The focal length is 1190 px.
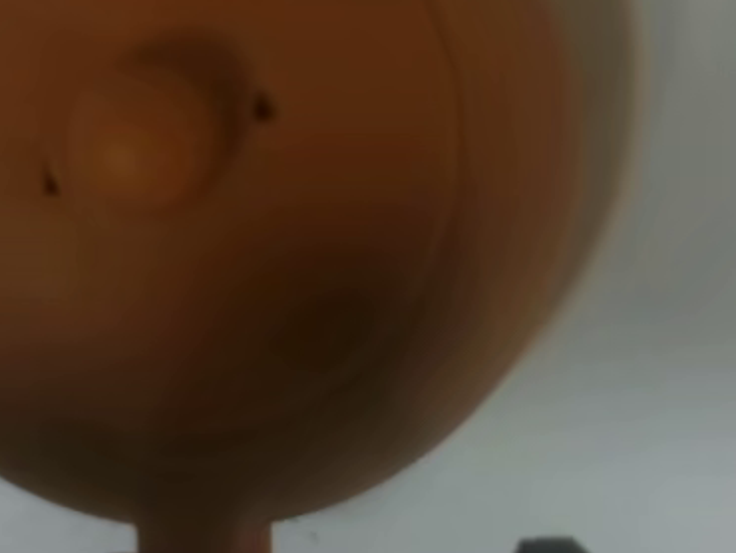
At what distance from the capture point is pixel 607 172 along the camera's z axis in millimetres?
177

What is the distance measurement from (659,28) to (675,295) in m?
0.038

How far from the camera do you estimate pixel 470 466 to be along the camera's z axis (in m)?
0.183

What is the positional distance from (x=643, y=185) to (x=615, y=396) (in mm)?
31

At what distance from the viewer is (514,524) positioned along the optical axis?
18.4 centimetres

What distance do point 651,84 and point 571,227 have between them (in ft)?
0.075

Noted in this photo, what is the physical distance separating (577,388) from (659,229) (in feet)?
0.086

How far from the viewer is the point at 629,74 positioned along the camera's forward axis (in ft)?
0.573

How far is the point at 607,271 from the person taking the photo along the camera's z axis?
0.179 metres

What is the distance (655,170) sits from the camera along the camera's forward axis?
0.177 meters

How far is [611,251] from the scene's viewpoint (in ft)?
0.585

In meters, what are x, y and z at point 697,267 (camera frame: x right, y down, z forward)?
(0.047, -0.001, 0.179)

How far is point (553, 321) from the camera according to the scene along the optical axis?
0.590 ft

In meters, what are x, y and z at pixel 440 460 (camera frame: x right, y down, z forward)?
(0.011, 0.028, 0.183)

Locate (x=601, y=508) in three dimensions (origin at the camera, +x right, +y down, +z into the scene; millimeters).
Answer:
(35, 35, 183)

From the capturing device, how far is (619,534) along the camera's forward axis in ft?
0.603
